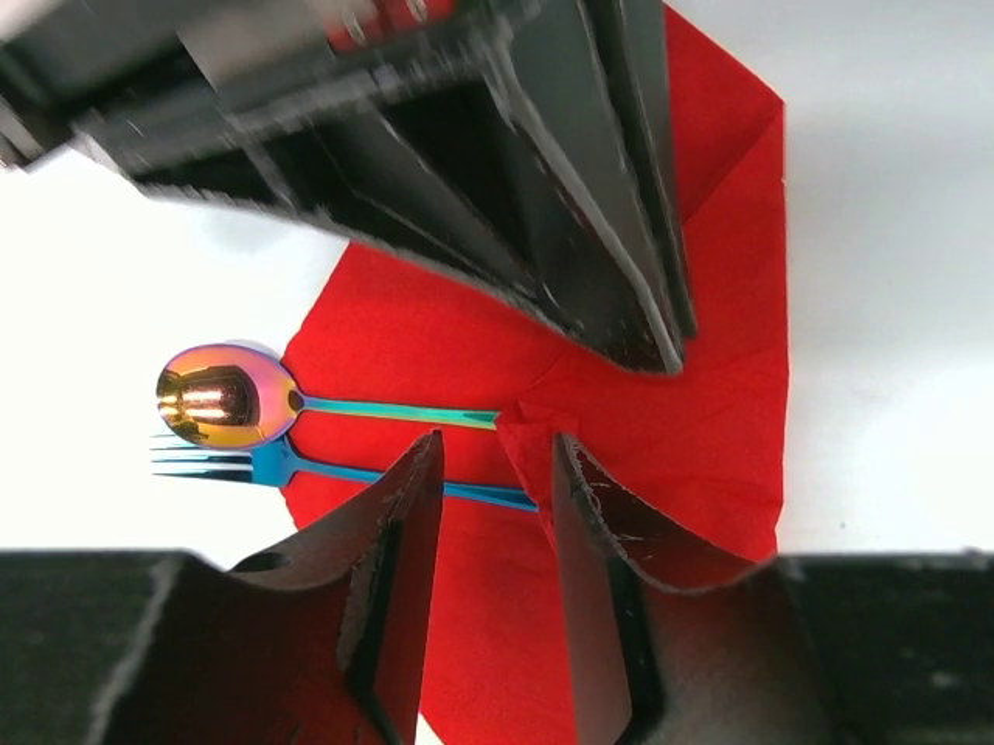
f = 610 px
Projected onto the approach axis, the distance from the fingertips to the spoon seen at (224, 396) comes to 4.6 centimetres.
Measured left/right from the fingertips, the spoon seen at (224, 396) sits 9.4 centimetres to the left.
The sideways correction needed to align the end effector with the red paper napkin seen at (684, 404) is 4.9 centimetres to the right.
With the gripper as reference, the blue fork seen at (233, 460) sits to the left.
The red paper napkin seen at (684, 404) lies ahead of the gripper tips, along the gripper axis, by 1.2 centimetres.
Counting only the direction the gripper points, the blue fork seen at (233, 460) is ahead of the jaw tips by 4.0 centimetres.
